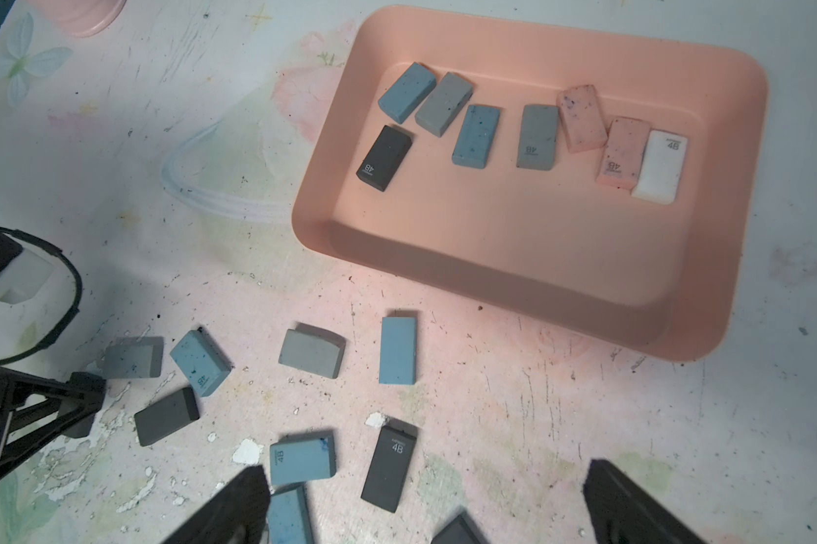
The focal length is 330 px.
1. sideways offset the storage box @ x=513, y=283 vs gripper
A. left 6.8 cm
B. right 6.8 cm
B
2. The black eraser @ x=390, y=466 is how far from the camera?
A. 11.1 cm
B. 22.1 cm
C. 5.6 cm
D. 2.8 cm
B
3. How much approach distance remains between the fingertips and the storage box @ x=513, y=283?
A. 15.4 cm
B. 8.1 cm
C. 29.4 cm
D. 56.1 cm
A
4. The black eraser @ x=390, y=466 is on the left or the right of the end effector?
A. right
B. left
B
